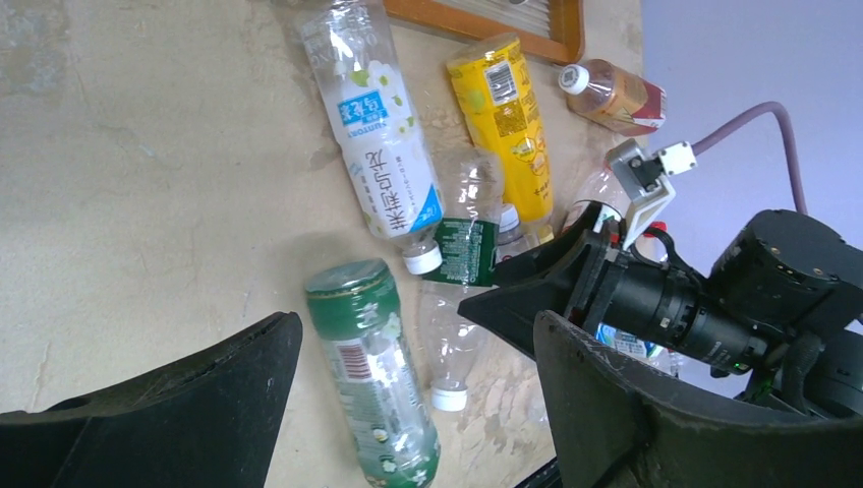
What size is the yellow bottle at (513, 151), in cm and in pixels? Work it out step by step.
Physical size ≈ 18.1 cm
Edge pixels: (479, 42), (538, 226)
Size in the image = √((538 - 479)² + (226 - 42)²) = 193 px
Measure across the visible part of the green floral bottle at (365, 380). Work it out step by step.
Physical size ≈ 5.5 cm
Edge pixels: (338, 388), (412, 368)
Size in the image = √((412 - 338)² + (388 - 368)²) = 77 px
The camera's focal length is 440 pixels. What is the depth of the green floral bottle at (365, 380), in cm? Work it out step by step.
Distance from the camera = focal length × physical size / size in the image = 440 × 5.5 / 77 = 31.4 cm
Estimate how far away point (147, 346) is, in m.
0.267
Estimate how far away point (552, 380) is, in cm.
12.6
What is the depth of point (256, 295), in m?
0.310
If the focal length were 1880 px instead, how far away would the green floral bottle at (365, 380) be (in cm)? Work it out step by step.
Distance from the camera = focal length × physical size / size in the image = 1880 × 5.5 / 77 = 134.3 cm
